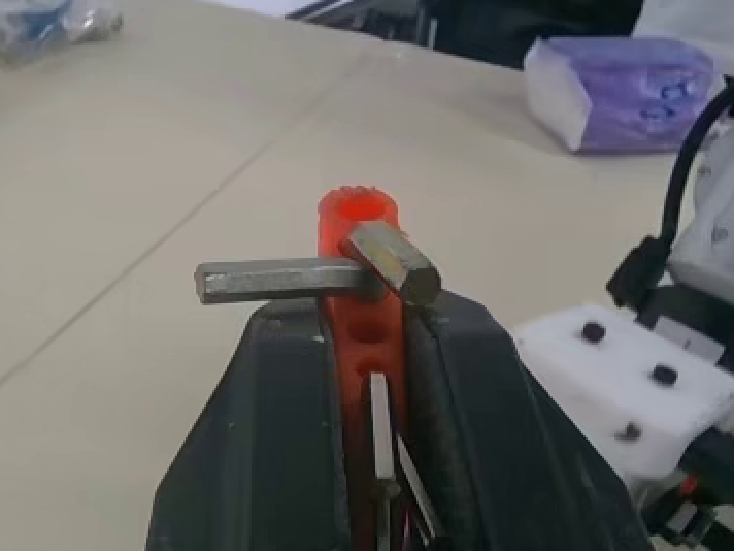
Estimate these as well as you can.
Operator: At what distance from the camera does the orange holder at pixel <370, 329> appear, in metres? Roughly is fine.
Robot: 0.09 m or so.
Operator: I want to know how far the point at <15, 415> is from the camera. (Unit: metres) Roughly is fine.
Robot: 0.32 m, roughly.
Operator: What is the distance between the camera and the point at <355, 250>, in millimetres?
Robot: Roughly 89 mm.
